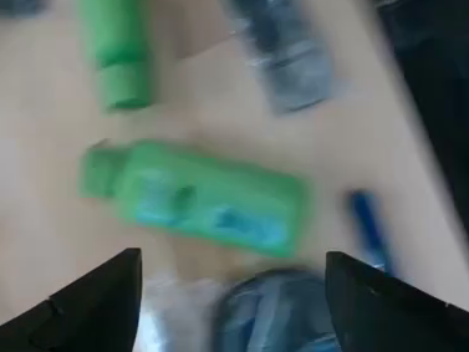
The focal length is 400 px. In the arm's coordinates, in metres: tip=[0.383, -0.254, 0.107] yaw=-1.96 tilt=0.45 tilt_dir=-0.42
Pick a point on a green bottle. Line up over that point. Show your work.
Green bottle: pixel (235, 203)
Going straight down, the gripper lands at: (217, 263)
Offset right in the picture: about 0.006 m
Offset up in the picture: about 0.026 m
Picture right, in the arm's axes = (cos(yaw), sin(yaw)) = (cos(-1.96), sin(-1.96)) = (-0.379, -0.925)
Picture up, in the arm's axes = (-sin(yaw), cos(yaw)) = (0.925, -0.379)
Move = offset right * picture right + offset up * picture up = 0.006 * (-0.379, -0.925) + 0.026 * (0.925, -0.379) = (0.022, -0.015) m
Target = tip + move = (0.383, -0.254) + (0.022, -0.015) = (0.405, -0.269) m
Length of the move = sqrt(0.022^2 + (-0.015)^2) = 0.027 m
Lined up to begin with (within 0.02 m)? 0.027 >= 0.02, so no
